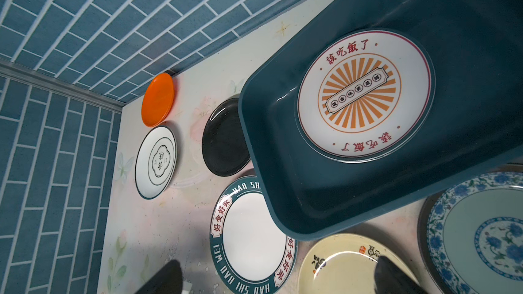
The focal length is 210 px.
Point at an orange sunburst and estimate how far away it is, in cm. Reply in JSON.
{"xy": [364, 94], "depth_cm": 28.9}
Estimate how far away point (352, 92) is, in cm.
29.8
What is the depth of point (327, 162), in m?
0.312
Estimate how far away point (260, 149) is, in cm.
32.1
